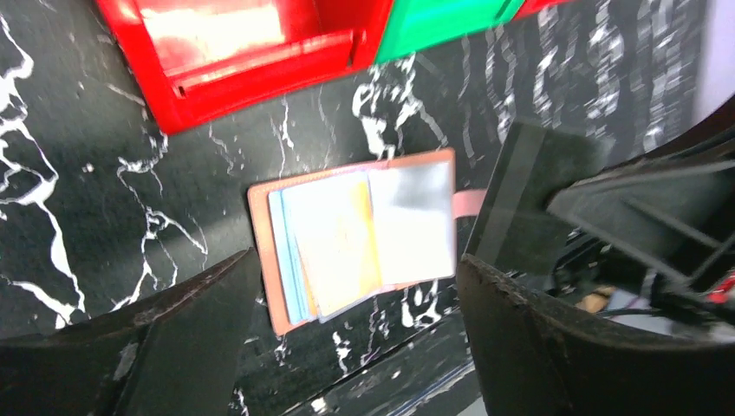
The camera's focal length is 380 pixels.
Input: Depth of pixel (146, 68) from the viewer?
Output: Roughly 137 mm from the viewpoint.
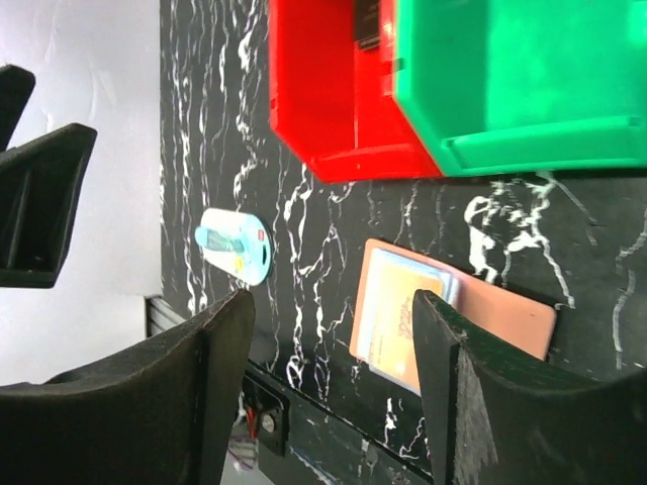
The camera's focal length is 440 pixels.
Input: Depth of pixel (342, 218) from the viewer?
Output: Roughly 389 mm from the viewpoint.
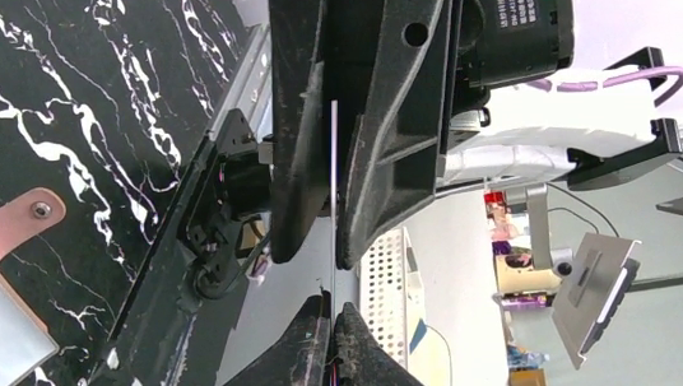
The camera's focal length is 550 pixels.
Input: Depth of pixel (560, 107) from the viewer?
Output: Roughly 413 mm from the viewpoint.
